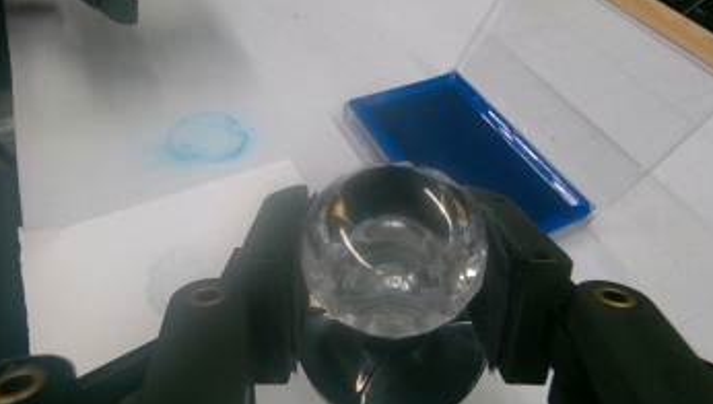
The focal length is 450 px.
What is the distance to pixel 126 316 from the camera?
0.662ft

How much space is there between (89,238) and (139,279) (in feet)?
0.126

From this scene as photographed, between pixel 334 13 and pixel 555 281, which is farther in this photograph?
pixel 334 13

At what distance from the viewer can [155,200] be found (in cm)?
24.3

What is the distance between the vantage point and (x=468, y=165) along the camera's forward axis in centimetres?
26.1

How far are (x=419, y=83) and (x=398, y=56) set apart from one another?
0.184 feet

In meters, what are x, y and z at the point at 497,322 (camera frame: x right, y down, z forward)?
(0.026, 0.022, 0.083)

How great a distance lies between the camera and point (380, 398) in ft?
0.291

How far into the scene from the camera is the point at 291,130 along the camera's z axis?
28.7cm

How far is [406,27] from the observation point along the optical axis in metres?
0.373

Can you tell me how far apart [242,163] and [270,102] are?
58mm

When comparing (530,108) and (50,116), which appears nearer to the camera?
(50,116)

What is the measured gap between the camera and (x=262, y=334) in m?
0.077

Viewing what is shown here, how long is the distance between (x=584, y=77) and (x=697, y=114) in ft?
0.195

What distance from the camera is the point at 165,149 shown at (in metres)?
0.268

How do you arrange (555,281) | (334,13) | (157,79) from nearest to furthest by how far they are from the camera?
1. (555,281)
2. (157,79)
3. (334,13)

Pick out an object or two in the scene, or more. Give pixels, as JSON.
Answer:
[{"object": "clear faceted stamp", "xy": [390, 244]}]

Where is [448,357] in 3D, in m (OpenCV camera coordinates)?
(0.019, 0.032, 0.091)
